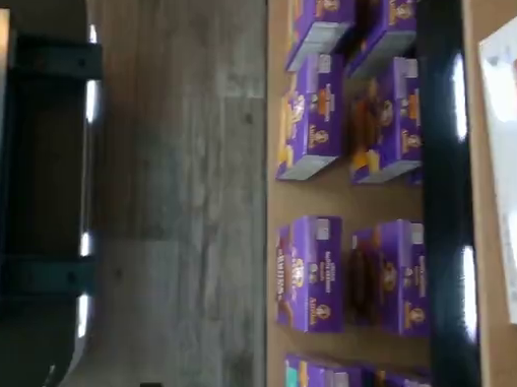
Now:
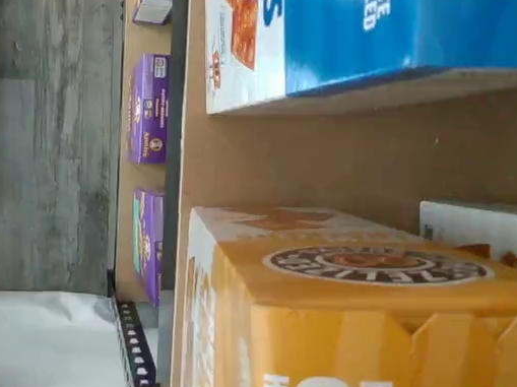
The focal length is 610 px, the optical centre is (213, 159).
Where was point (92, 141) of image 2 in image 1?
[235, 302]
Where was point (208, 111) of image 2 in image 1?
[512, 320]
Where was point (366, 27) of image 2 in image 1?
out of view
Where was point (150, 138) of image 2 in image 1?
[317, 304]
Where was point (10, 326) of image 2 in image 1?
out of view
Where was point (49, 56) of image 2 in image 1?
[192, 216]
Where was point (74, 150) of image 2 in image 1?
[217, 312]
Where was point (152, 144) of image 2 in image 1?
[319, 311]
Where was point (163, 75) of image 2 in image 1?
[327, 237]
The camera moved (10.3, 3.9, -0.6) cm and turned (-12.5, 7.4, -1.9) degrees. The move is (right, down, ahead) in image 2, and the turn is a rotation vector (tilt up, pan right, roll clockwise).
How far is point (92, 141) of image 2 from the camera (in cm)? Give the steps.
In image 1: (235, 302)
Lens distortion: small
Corrected for the turn = (235, 302) rotated by (12.5, -7.4, 1.9) degrees = (154, 166)
Parallax in x = 154 - 92 = 62 px
Pixels from centre = 154 - 213 = -59 px
Depth = (focal length * move right - pixels from centre * move ahead) / parallax = (610 * 10.3 - (-59) * (-0.6)) / 62 = (6283 - 35.4) / 62 = 6247.6 / 62 = 100.8 cm
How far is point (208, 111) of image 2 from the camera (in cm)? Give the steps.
In image 1: (512, 320)
Lens distortion: small
Corrected for the turn = (512, 320) rotated by (12.5, -7.4, 1.9) degrees = (409, 186)
Parallax in x = 409 - 208 = 201 px
Pixels from centre = 409 - 213 = 196 px
Depth = (focal length * move right - pixels from centre * move ahead) / parallax = (610 * 10.3 - 196 * (-0.6)) / 201 = (6283 - (-117.6)) / 201 = 6400.6 / 201 = 31.8 cm
